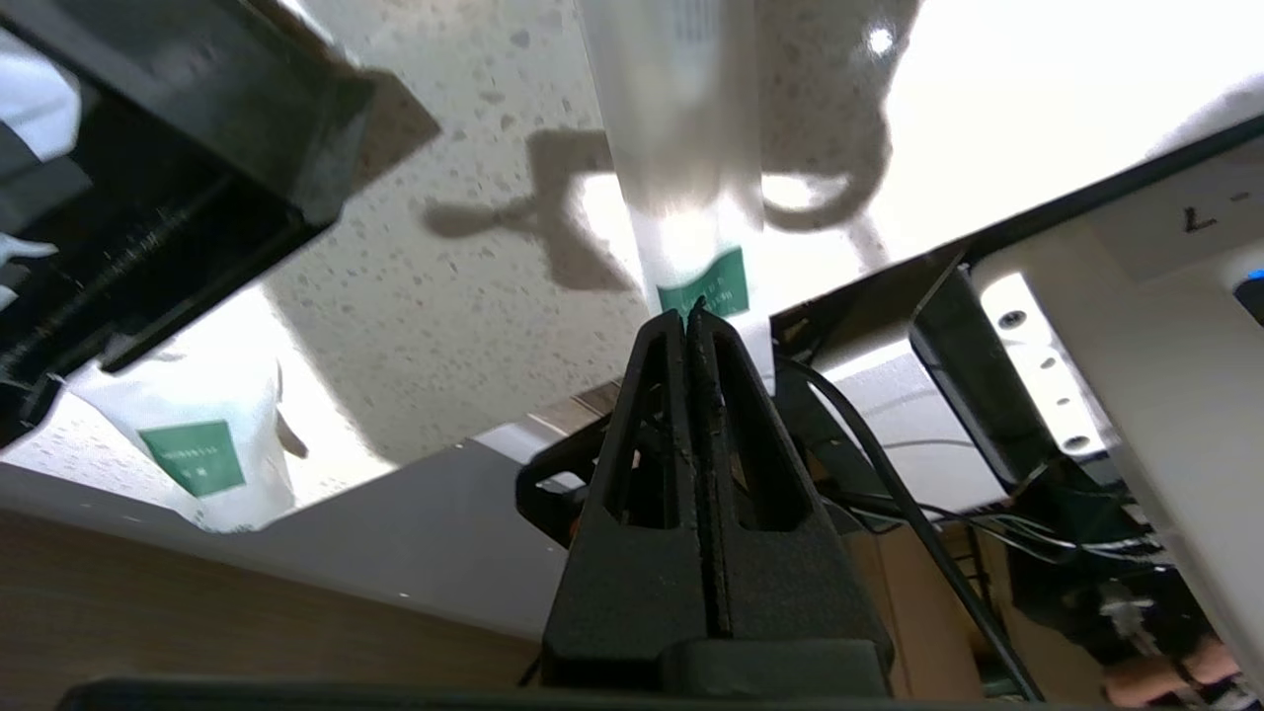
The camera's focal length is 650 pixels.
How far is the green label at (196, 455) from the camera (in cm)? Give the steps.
Physical size: about 2.6 cm
Opposite edges: (160, 467), (232, 445)
Size in the image = sqrt((232 - 160)^2 + (467 - 445)^2) = 75 px
Distance from the camera = focal length * physical size / size in the image = 650 * 2.6 / 75 = 22.5 cm
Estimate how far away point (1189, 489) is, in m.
0.177
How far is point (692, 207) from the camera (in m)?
0.156
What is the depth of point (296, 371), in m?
0.240
